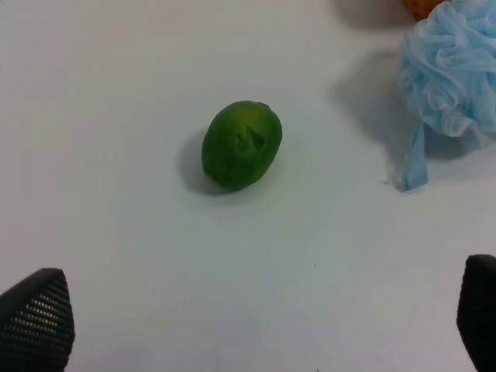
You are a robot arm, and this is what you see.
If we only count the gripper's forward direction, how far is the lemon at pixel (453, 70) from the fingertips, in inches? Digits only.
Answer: 7.5
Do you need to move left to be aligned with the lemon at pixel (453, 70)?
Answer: No.
